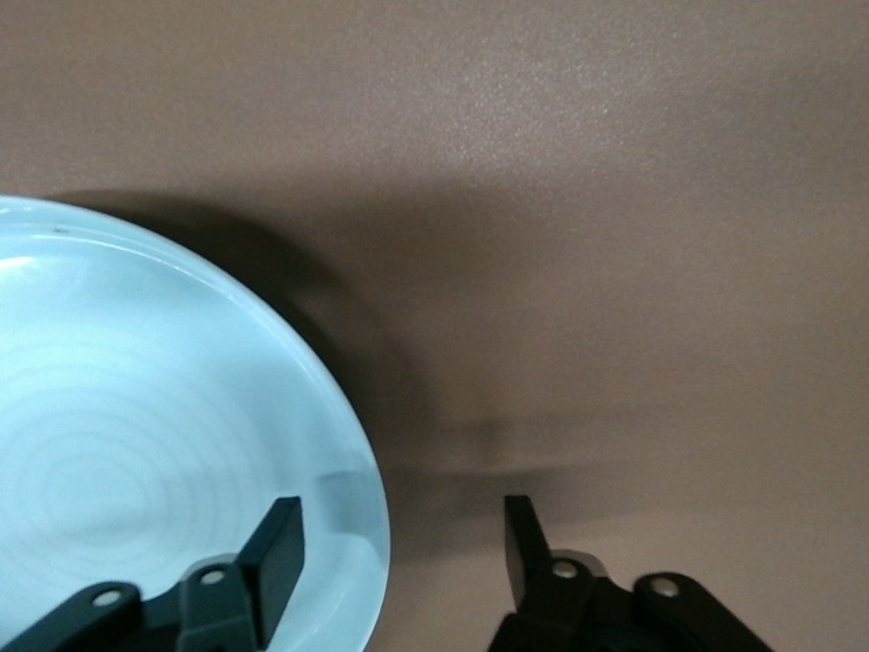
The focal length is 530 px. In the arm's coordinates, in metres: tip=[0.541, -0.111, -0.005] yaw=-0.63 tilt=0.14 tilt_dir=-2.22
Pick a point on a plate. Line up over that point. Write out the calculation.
Plate: pixel (136, 435)
Going straight down, the gripper lands at: (403, 514)
Offset right in the picture ≈ -0.080 m
Offset up in the picture ≈ 0.030 m
Picture right, in the arm's axes = (cos(yaw), sin(yaw)) = (cos(-0.63), sin(-0.63)) = (0.808, -0.589)
Picture up, in the arm's axes = (-sin(yaw), cos(yaw)) = (0.589, 0.808)
Move = offset right × picture right + offset up × picture up = -0.080 × (0.808, -0.589) + 0.030 × (0.589, 0.808) = (-0.047, 0.071) m
Goal = tip + move = (0.541, -0.111) + (-0.047, 0.071) = (0.494, -0.040) m
Length of the move = √((-0.047)² + 0.071²) = 0.085 m
Lined up before moving (within 0.02 m)? 0.085 ≥ 0.02, so no
